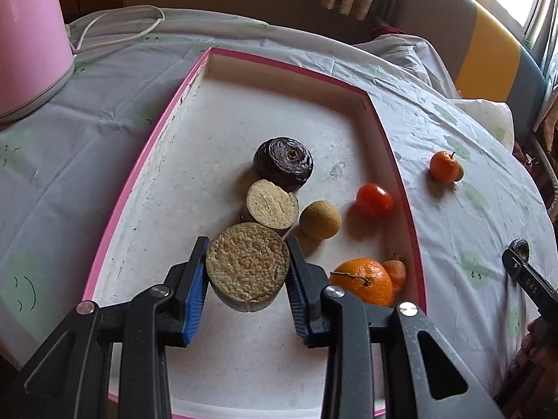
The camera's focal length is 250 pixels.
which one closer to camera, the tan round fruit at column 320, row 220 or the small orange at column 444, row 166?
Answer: tan round fruit
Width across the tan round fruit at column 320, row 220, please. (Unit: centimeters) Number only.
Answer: 2.6
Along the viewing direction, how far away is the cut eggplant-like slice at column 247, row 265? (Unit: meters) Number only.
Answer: 0.098
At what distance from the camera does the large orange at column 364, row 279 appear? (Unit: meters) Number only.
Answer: 0.112
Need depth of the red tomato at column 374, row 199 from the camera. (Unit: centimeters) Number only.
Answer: 16.4
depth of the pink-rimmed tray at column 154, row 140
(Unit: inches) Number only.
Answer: 6.1
